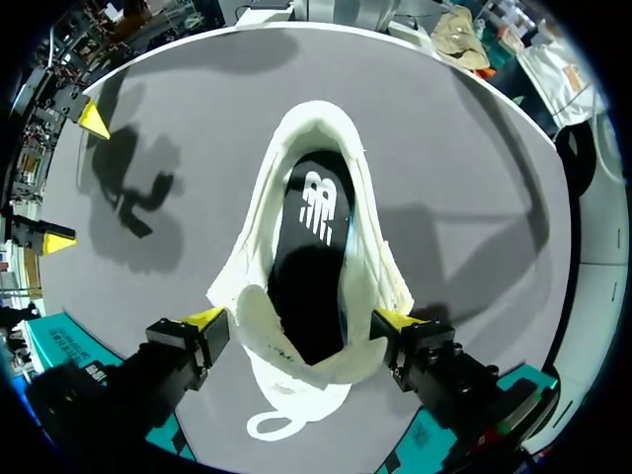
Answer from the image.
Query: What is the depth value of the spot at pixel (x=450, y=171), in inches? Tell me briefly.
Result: Relative to the camera, the spot at pixel (x=450, y=171) sits at a depth of 8.7 in.
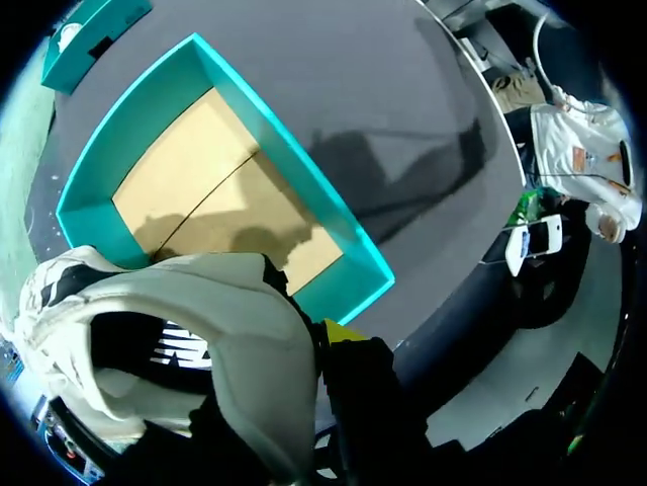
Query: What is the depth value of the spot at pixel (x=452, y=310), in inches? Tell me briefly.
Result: Relative to the camera, the spot at pixel (x=452, y=310) sits at a depth of 61.0 in.
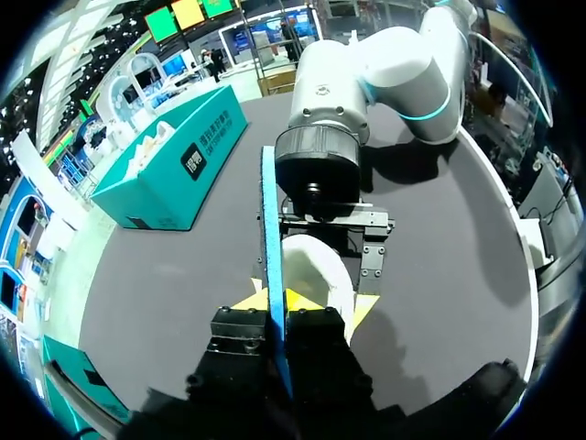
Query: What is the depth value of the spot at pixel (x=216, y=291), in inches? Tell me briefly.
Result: Relative to the camera, the spot at pixel (x=216, y=291) sits at a depth of 9.4 in.
